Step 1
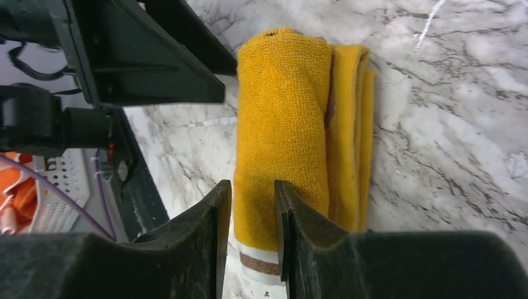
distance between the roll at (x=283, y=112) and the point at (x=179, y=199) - 8 inches
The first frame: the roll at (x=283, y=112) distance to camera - 5 inches
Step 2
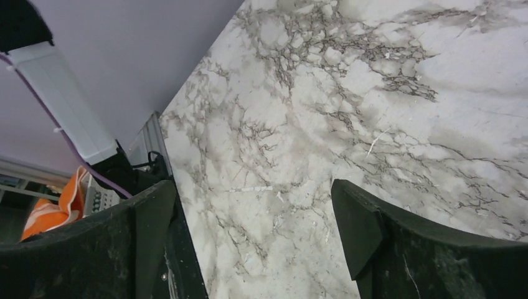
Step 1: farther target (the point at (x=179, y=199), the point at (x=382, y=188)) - the point at (x=179, y=199)
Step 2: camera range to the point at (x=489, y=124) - 9 inches
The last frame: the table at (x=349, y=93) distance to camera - 14 inches
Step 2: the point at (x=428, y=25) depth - 12 inches
